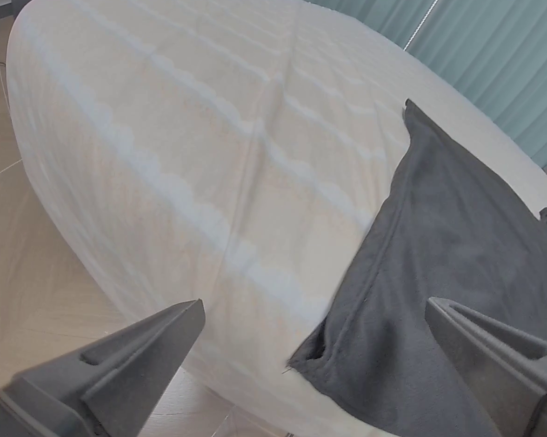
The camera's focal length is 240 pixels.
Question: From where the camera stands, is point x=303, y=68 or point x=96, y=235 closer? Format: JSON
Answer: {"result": "point x=96, y=235"}

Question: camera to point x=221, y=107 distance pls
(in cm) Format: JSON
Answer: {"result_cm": 17.4}

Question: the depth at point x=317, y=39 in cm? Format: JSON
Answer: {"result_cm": 37.8}

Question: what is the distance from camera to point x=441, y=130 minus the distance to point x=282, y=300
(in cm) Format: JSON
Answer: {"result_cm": 18.6}

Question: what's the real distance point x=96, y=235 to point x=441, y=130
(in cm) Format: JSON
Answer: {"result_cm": 44.6}

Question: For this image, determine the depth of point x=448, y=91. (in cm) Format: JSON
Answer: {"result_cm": 72.6}

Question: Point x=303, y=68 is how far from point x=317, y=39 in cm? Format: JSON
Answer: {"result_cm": 20.0}

